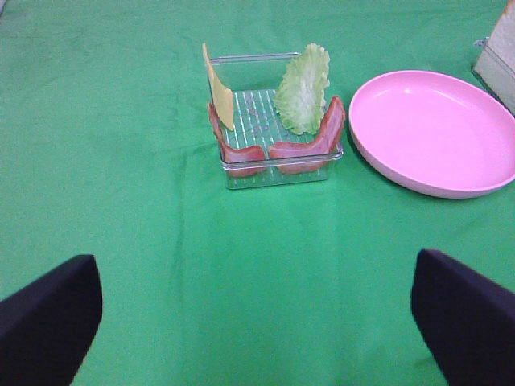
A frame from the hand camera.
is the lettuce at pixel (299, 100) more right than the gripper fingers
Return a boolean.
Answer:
true
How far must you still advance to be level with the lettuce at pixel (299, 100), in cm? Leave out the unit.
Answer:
39.2
